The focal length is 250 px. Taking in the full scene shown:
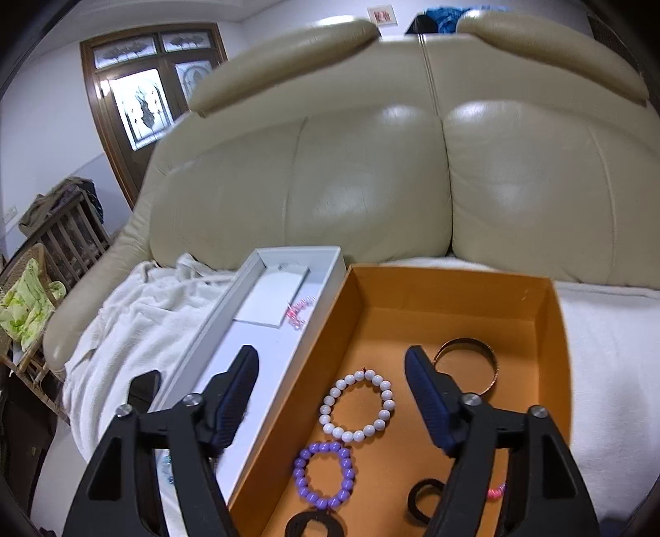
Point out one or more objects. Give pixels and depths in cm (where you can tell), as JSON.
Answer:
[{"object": "orange tray", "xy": [553, 314]}, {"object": "white bead bracelet", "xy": [358, 407]}, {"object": "metal bangle", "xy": [468, 364]}, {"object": "sofa", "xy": [371, 186], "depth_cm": 32.4}, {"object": "white box", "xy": [264, 331], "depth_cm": 29.2}, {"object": "purple bead bracelet", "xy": [325, 475]}]

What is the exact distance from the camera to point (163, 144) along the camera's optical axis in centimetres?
64.4

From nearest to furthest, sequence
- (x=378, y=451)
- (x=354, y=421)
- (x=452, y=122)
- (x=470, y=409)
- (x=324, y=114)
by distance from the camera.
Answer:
(x=470, y=409), (x=378, y=451), (x=354, y=421), (x=452, y=122), (x=324, y=114)

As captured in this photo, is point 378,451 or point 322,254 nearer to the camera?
point 378,451

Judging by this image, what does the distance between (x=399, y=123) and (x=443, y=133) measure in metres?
0.069

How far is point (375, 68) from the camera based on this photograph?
13.48 inches

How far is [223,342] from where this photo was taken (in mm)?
293

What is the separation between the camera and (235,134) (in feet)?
1.590

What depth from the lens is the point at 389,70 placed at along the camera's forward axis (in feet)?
1.101

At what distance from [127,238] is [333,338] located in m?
0.732

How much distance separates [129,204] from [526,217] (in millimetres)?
2849

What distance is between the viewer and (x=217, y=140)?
0.510 meters

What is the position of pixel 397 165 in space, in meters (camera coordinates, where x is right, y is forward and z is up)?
(0.094, 0.314, 0.162)

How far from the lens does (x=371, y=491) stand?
0.139 m

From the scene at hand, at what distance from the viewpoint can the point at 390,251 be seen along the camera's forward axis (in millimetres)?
333

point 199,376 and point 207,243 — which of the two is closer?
point 199,376

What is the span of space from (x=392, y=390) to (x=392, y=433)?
0.039m

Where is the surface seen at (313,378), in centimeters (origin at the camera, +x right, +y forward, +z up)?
(-1.3, 19.1, -7.6)
